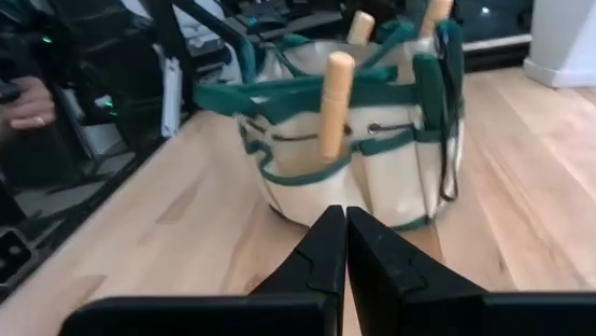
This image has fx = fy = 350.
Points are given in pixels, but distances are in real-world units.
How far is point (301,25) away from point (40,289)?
0.858 meters
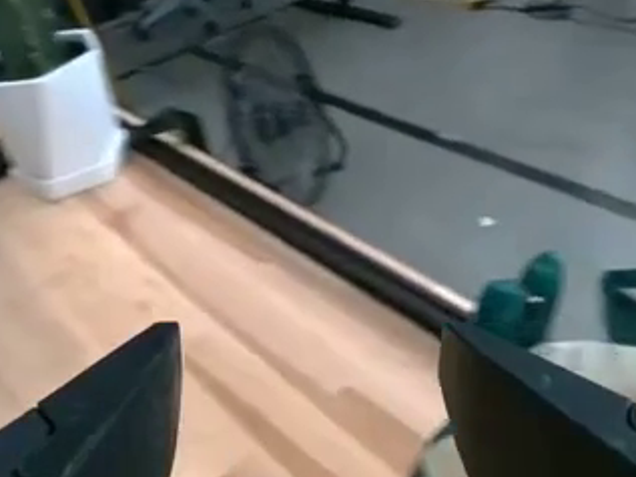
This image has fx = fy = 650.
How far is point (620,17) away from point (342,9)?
1.313 meters
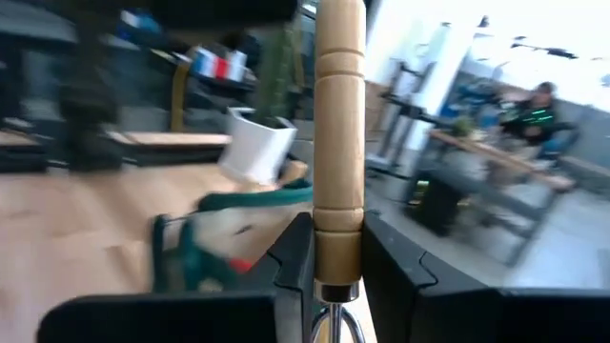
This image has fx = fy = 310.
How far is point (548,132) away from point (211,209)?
4.039 meters
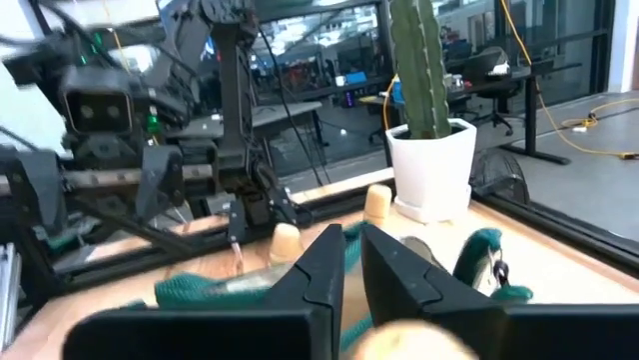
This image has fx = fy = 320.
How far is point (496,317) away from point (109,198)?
0.332 meters
